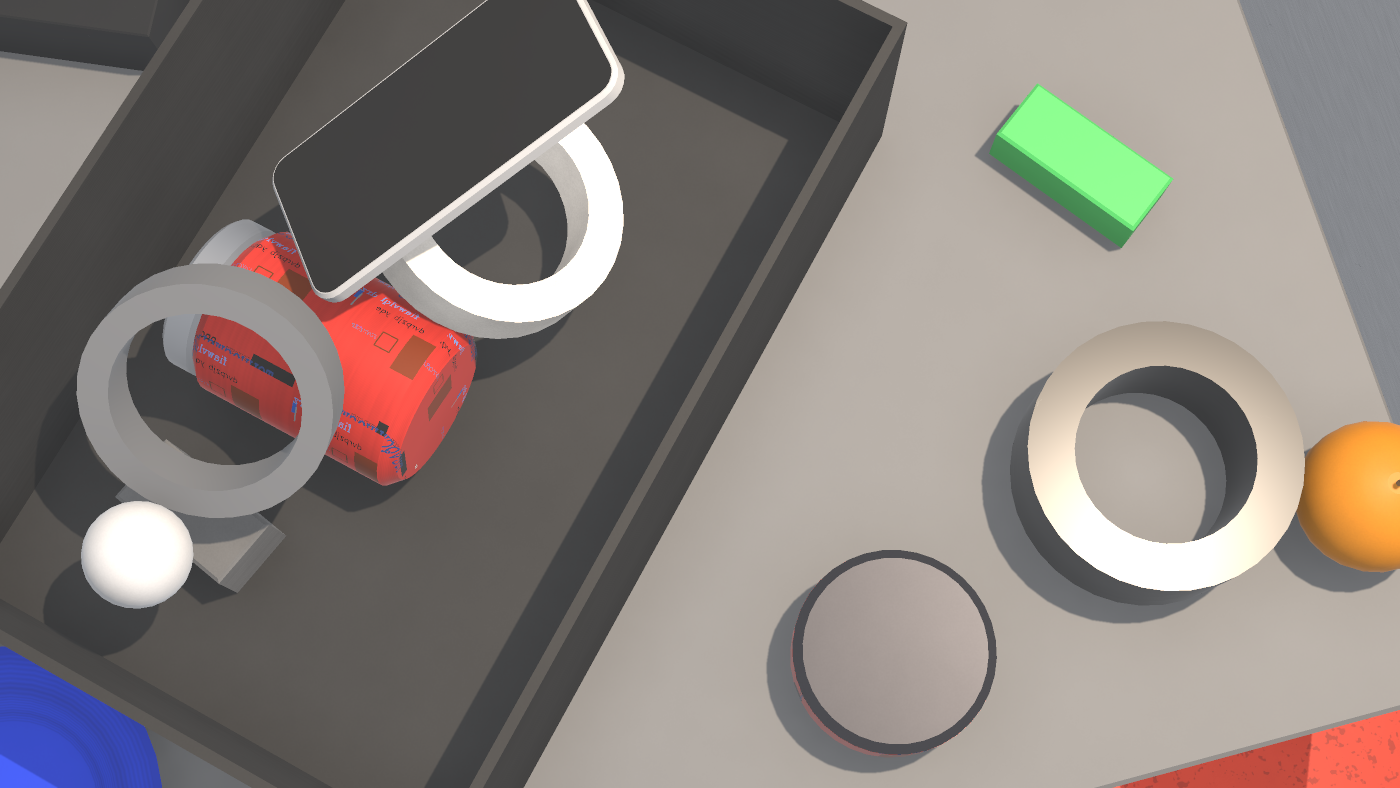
Question: Range to the jar @ (373, 344)? (in inches) Number only.
Answer: 28.7

Question: Range to point (218, 198)? (in inches) Number only.
Answer: 32.4

Question: Range to the ball @ (137, 554)? (in inches) Number only.
Answer: 27.3

Question: Range to the can @ (893, 653)? (in inches) Number only.
Answer: 29.1

Question: Range to point (512, 345)? (in inches) Number only.
Answer: 31.7

Question: Range to point (794, 309)? (in inches) Number only.
Answer: 31.9

Question: What is the direct line distance between point (794, 309) and the jar @ (373, 344)? (in inches) Number only.
Answer: 7.7

Question: From where this photo was taken, how far away is point (1360, 90)? (in inches) Number only.
Answer: 39.1

